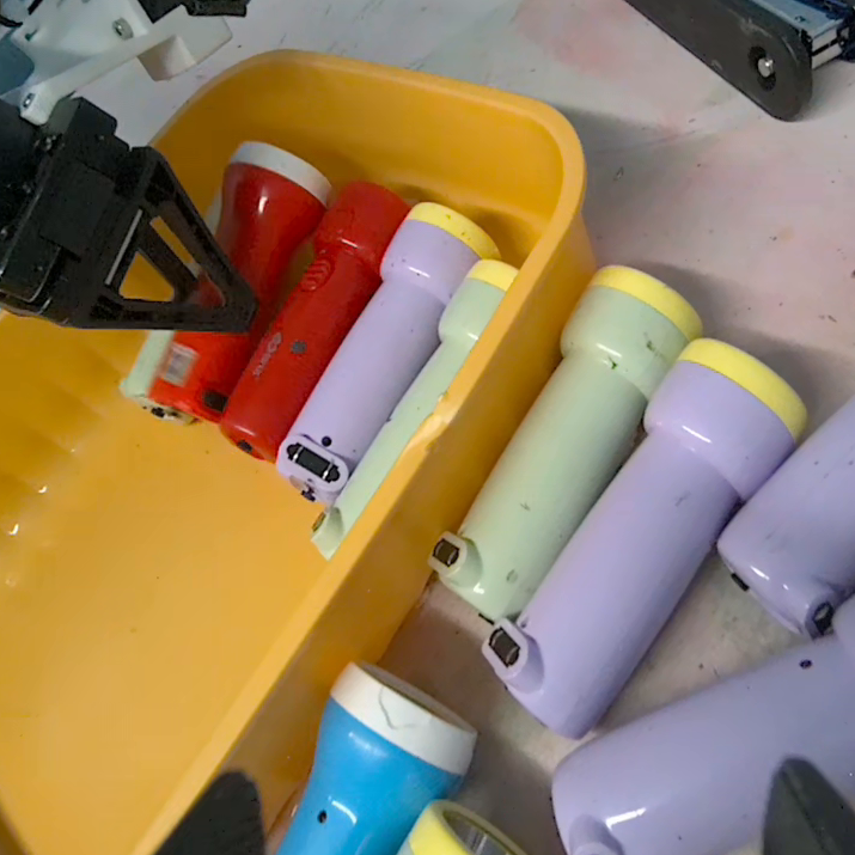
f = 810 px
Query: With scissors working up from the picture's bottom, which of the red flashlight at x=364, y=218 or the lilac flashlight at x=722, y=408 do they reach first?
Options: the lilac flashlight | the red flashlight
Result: the lilac flashlight
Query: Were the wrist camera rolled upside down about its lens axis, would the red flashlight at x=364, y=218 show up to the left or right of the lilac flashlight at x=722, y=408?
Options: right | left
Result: right
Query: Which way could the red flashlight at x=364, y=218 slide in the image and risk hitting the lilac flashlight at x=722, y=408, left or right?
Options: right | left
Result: right
